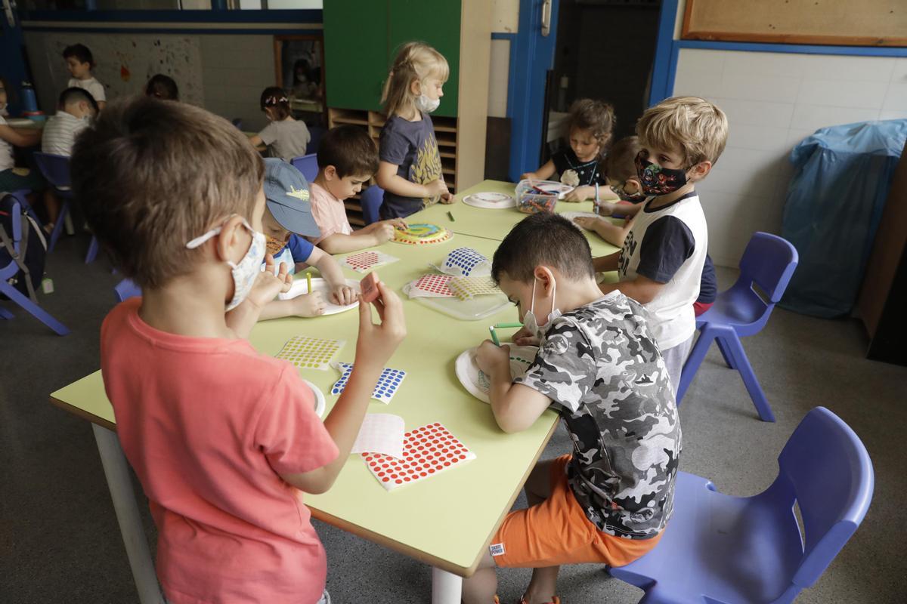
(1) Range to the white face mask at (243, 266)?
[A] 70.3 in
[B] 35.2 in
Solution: [B]
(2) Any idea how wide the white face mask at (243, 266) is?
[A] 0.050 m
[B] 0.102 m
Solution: [B]
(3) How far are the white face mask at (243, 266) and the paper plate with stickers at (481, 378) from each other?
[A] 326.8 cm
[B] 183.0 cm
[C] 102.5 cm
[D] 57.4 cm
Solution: [D]
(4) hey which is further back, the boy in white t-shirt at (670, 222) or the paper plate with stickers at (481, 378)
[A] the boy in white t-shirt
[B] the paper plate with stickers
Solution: [A]
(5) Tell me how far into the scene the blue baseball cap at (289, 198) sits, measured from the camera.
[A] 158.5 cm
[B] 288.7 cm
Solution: [A]
